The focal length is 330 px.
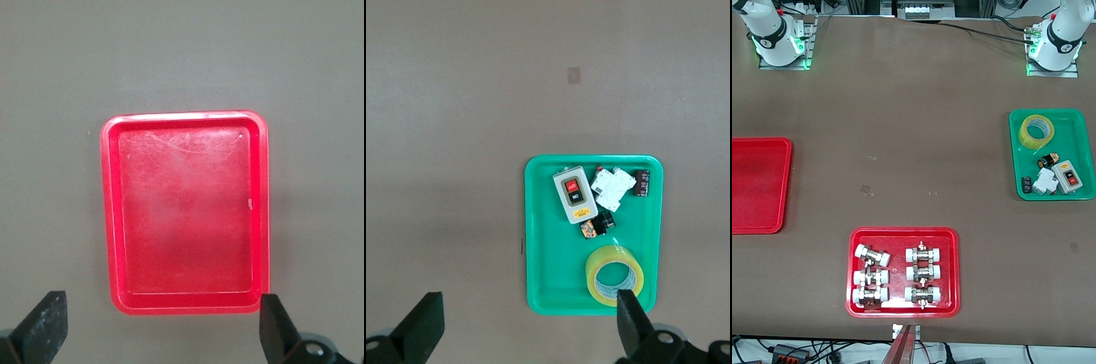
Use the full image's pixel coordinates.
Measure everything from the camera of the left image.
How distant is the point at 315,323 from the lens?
569mm

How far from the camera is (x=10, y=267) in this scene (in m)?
0.59

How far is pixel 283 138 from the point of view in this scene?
536 mm

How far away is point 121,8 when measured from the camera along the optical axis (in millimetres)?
529

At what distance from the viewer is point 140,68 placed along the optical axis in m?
0.54

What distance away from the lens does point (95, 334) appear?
1.955 feet

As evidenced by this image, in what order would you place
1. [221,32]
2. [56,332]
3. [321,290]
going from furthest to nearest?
[321,290], [221,32], [56,332]

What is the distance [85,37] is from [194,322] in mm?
521

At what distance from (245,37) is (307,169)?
23.8 cm

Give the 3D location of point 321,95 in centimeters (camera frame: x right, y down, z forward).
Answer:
(22.5, -14.1, 52.5)

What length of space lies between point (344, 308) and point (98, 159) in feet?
1.63

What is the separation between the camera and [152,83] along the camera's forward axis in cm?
54.0

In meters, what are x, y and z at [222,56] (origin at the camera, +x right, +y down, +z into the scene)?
(0.065, -0.203, 0.528)

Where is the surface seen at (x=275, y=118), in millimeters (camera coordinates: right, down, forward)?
(152, -104, 534)

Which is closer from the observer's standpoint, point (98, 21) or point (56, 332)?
point (56, 332)

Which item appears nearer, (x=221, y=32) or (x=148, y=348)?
(x=221, y=32)

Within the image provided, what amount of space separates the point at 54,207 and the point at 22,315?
0.21 metres

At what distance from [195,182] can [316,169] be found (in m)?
0.20

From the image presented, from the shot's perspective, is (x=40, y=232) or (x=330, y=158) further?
(x=40, y=232)

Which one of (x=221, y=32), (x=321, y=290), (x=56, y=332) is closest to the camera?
(x=56, y=332)

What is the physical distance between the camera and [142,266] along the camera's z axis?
0.57m

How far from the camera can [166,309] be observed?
0.55m

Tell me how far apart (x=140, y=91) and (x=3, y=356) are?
0.48 meters
